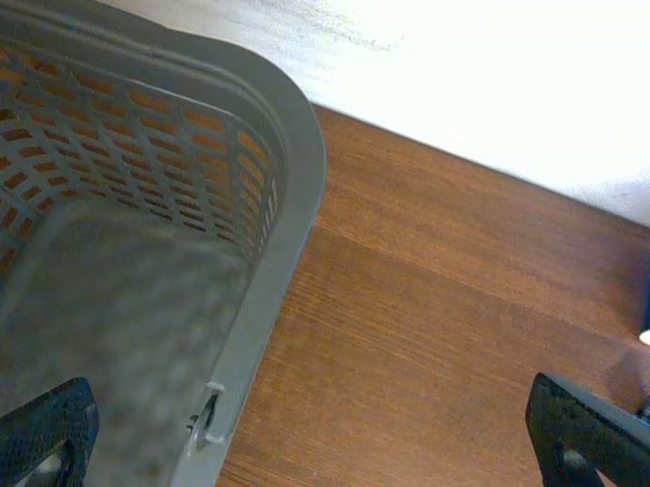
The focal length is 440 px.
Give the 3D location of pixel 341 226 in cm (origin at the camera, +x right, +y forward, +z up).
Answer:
(1.9, 49.7, 1.9)

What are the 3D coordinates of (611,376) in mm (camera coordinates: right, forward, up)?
(306, 472, -143)

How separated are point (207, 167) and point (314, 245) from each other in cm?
20.2

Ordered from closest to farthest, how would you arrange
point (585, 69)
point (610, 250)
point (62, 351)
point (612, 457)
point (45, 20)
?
point (612, 457)
point (45, 20)
point (585, 69)
point (62, 351)
point (610, 250)

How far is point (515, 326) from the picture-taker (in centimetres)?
48.0

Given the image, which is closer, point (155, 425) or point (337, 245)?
point (155, 425)

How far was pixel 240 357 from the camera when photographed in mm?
173

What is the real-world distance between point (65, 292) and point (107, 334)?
6.1 centimetres

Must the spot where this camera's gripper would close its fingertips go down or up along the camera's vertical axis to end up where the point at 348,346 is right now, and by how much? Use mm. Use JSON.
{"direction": "down", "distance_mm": 74}

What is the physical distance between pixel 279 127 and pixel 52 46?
0.475 ft

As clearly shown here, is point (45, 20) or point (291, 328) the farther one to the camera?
point (291, 328)

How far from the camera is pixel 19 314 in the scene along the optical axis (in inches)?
16.23

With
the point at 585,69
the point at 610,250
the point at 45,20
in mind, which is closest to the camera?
the point at 45,20

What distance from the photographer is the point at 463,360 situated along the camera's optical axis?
0.464 m

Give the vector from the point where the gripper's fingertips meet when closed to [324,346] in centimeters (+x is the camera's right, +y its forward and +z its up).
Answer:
(0.2, 36.1, -7.3)

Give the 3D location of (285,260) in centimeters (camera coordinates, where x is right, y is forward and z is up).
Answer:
(-1.7, 19.1, -0.7)

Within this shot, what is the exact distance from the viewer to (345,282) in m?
0.479

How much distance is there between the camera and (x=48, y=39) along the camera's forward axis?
23.8cm

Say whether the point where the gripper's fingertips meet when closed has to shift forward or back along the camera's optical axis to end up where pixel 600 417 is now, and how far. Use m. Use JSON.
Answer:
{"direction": "back", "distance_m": 0.019}

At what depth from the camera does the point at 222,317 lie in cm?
42.9

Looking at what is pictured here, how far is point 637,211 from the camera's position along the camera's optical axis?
51.2 cm

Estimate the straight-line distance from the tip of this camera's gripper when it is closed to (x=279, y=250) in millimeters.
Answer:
103

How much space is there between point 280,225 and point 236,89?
0.264 ft

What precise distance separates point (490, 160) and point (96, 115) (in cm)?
42.2

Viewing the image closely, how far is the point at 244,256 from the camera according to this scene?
0.441 m

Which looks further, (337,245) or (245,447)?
(337,245)

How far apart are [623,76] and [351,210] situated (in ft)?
0.908
